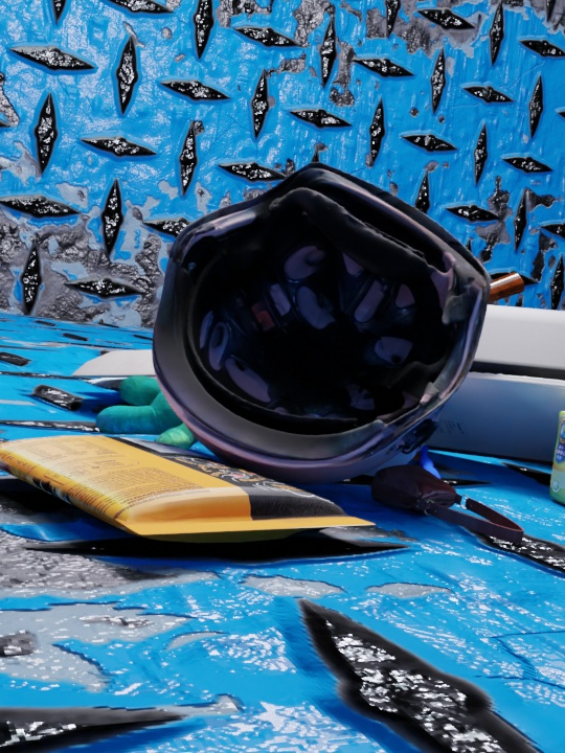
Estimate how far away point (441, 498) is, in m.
0.656
